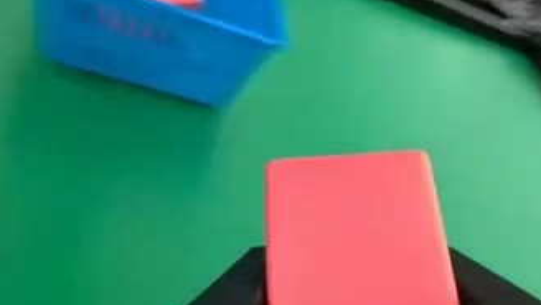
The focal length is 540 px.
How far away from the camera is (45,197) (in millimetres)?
212

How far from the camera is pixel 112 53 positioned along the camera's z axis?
252 millimetres

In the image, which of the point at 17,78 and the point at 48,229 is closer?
the point at 48,229

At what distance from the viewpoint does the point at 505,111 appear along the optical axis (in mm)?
441

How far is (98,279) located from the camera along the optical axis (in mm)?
197

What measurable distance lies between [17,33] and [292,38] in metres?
0.178

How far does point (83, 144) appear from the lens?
0.238 metres

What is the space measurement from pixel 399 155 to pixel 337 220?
1.8 cm

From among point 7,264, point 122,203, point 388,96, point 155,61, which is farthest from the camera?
point 388,96

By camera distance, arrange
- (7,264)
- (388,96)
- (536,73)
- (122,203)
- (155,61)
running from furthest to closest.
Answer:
(536,73) → (388,96) → (155,61) → (122,203) → (7,264)

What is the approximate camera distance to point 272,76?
1.098 ft

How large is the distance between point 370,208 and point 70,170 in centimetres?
16.9

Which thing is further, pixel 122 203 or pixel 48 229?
pixel 122 203

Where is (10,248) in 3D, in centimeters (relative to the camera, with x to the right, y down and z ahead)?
(-9.3, 3.5, 19.3)

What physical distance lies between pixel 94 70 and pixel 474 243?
0.746 feet

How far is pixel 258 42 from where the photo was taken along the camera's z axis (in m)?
0.244

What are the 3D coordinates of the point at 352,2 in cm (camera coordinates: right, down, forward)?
(7.0, -12.8, 46.2)

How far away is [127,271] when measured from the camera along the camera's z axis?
0.205 metres

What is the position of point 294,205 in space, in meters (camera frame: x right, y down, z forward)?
(0.004, 0.009, 0.093)

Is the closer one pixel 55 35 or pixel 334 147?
pixel 55 35

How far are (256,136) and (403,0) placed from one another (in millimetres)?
278

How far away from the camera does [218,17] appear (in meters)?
0.330

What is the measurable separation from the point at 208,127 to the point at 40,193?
94mm
